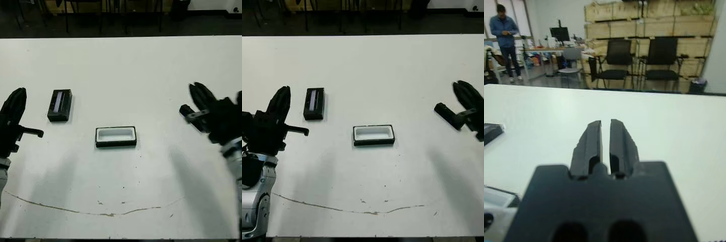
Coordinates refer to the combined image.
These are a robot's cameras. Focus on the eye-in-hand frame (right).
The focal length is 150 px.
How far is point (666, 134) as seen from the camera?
0.359 m

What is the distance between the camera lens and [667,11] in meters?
2.463

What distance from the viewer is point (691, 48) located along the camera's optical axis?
2.355m

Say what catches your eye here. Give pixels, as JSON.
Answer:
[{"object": "person", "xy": [505, 38]}]

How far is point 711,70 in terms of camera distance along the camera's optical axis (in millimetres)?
2309

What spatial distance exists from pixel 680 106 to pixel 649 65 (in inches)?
88.11

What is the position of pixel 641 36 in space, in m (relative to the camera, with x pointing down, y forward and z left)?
(-1.405, 2.574, -0.610)

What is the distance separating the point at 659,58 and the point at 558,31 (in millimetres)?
2784

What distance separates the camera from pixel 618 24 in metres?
2.832

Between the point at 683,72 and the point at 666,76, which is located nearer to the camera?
the point at 666,76

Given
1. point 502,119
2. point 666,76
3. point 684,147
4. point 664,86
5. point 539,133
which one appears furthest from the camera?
point 664,86

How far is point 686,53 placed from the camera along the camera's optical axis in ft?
7.880

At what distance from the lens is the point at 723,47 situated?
2166mm

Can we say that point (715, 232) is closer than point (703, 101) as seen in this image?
Yes

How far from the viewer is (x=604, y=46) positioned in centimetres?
296.4

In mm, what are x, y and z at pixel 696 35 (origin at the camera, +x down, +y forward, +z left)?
(-1280, 2281, -1364)

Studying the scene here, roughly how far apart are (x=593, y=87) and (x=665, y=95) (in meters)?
2.436

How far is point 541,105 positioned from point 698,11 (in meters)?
2.869
